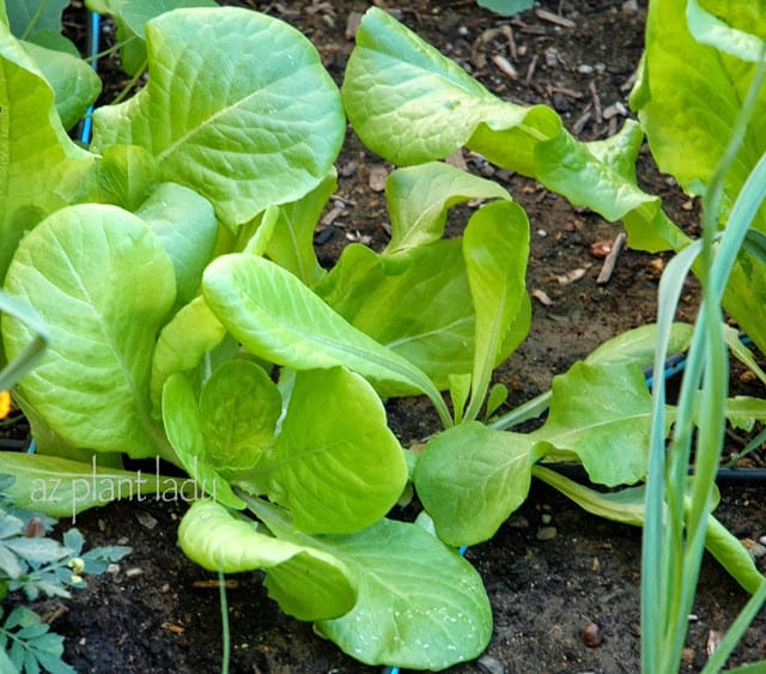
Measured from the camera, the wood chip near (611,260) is 92.0 centimetres away.
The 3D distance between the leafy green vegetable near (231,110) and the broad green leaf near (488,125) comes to 10.9 centimetres.
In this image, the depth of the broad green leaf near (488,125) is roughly 76.5 centimetres.
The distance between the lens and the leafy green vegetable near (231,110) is 78.8 centimetres.
